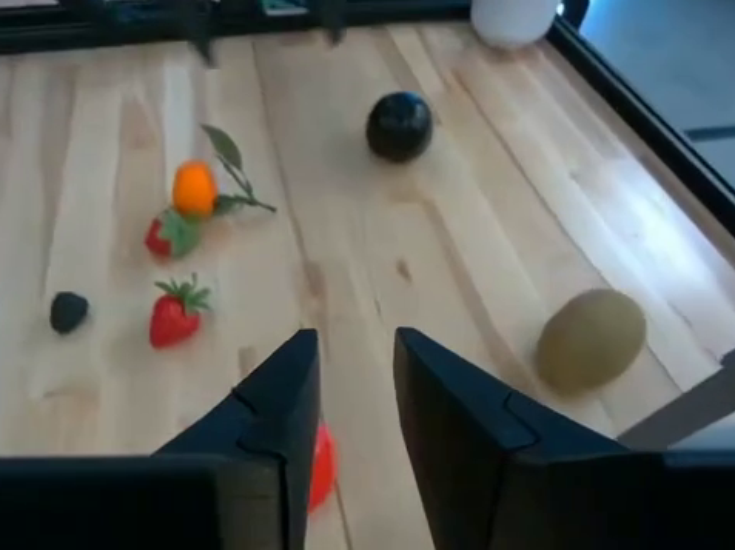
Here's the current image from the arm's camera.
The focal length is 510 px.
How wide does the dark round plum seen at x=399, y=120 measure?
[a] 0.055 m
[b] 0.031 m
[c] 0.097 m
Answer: [a]
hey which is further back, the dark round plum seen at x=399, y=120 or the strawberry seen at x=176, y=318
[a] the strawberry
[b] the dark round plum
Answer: [b]
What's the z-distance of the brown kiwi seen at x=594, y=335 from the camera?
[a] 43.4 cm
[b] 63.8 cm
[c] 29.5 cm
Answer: [c]
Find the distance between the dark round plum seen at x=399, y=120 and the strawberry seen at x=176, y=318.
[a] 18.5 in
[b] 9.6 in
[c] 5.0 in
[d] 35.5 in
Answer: [b]
